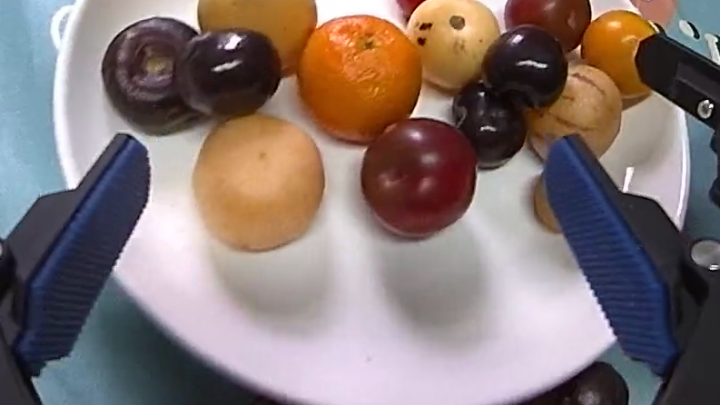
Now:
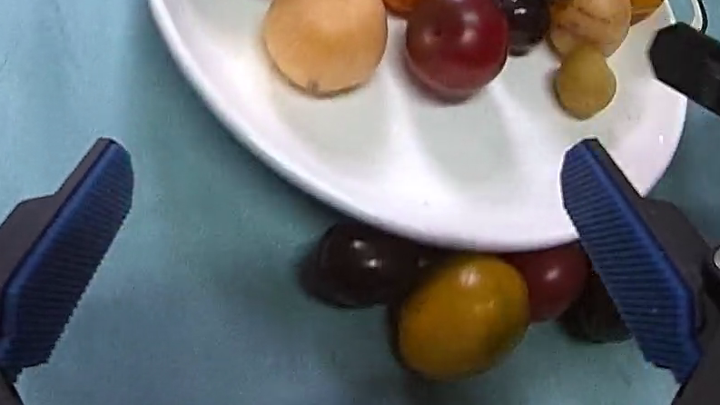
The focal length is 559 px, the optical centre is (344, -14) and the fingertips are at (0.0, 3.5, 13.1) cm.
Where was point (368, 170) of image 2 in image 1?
[309, 327]
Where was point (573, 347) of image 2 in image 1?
out of view
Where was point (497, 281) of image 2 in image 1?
out of view
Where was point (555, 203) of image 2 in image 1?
[524, 342]
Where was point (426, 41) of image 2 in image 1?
[376, 183]
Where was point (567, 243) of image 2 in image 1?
[526, 398]
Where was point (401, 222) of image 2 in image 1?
[331, 400]
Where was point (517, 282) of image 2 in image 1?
out of view
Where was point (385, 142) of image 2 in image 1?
[332, 292]
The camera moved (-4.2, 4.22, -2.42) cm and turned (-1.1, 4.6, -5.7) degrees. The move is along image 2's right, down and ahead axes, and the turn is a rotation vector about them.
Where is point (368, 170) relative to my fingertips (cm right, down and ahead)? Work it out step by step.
Match in image 1: (309, 327)
Lens distortion: too large to triangulate
Depth ~ 18.1 cm
Right of the camera ~ 0.8 cm
Down from the camera ~ 6.2 cm
From the fingertips = (right, down, depth) - fingertips = (0.8, 6.2, 18.1) - (0.0, 3.5, 13.1) = (0.8, 2.7, 5.0) cm
Between the fingers? no
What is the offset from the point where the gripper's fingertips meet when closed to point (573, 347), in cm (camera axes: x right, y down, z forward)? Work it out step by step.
Match in image 1: out of view, so can't triangulate
Depth ~ 15.8 cm
Right of the camera ~ 8.3 cm
Down from the camera ~ 13.0 cm
From the fingertips = (right, down, depth) - fingertips = (8.3, 13.0, 15.8) - (0.0, 3.5, 13.1) = (8.3, 9.5, 2.7) cm
Between the fingers? no
